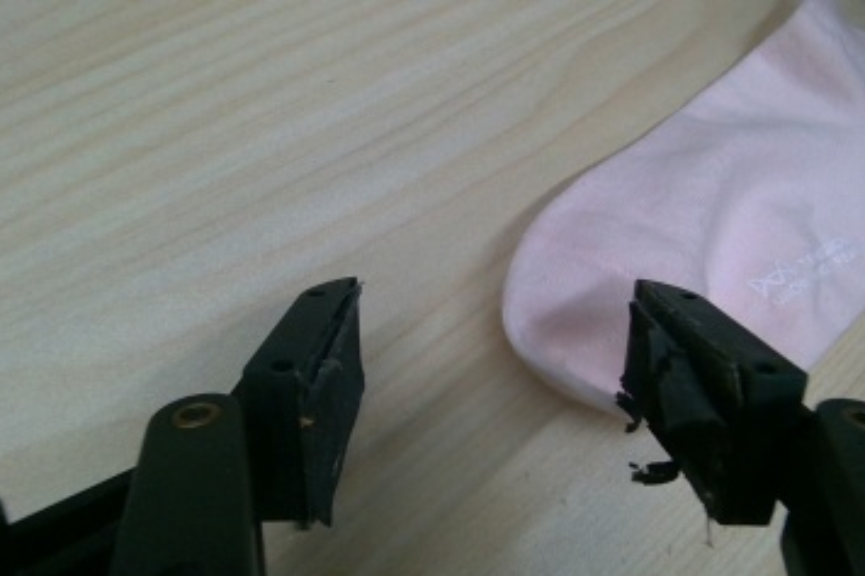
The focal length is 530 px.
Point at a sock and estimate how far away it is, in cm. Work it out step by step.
Position in the image: (781, 200)
Edge pixels: (666, 122), (834, 336)
Span in the image = sqrt((834 - 666)^2 + (336 - 122)^2) = 272 px
Actual span: about 7.5 cm
Distance from the camera = focal length * actual span / span in the image = 530 * 7.5 / 272 = 14.6 cm
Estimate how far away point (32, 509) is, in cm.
9.7
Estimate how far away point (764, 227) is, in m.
0.142
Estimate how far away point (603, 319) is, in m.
0.108
